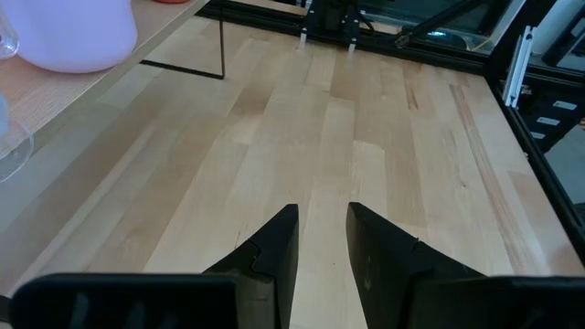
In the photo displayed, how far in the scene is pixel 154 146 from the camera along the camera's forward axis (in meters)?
0.380

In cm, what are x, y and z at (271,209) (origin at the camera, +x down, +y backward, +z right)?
(4.8, -34.0, -2.8)

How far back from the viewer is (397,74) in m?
0.602

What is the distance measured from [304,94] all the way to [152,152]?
0.260 metres

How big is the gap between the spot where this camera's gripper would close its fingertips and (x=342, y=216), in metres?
0.245

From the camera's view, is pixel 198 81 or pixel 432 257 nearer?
pixel 432 257

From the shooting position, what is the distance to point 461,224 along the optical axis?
0.363 m

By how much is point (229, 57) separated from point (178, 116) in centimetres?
19.4

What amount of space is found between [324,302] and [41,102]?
0.273 m

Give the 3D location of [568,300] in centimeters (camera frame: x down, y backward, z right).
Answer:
(1.6, -3.5, 3.2)

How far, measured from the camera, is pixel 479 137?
49.1cm

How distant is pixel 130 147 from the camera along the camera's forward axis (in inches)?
14.71

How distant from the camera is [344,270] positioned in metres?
0.303

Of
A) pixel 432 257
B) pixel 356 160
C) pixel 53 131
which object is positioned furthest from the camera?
pixel 356 160

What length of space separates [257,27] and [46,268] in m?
0.582

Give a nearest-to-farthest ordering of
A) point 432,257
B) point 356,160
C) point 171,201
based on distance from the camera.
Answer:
1. point 432,257
2. point 171,201
3. point 356,160

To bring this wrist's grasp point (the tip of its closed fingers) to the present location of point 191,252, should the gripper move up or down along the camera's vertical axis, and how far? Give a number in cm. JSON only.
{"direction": "down", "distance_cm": 6.5}

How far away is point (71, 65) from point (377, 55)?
585 mm

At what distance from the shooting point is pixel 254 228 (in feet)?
1.053

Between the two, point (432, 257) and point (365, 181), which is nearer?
point (432, 257)

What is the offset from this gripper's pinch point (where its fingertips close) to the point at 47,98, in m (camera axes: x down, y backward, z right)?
(-0.066, -0.088, -0.177)

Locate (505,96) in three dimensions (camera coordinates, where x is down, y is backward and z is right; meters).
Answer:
(-0.144, -0.589, 0.422)

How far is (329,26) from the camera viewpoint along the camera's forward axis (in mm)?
634

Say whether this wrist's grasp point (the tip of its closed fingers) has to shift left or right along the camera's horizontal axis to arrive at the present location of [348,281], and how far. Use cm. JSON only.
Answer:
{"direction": "right", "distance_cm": 4.4}

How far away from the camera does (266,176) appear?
0.372 meters

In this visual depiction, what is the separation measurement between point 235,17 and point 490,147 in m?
0.570

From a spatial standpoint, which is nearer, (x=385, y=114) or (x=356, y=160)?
(x=356, y=160)
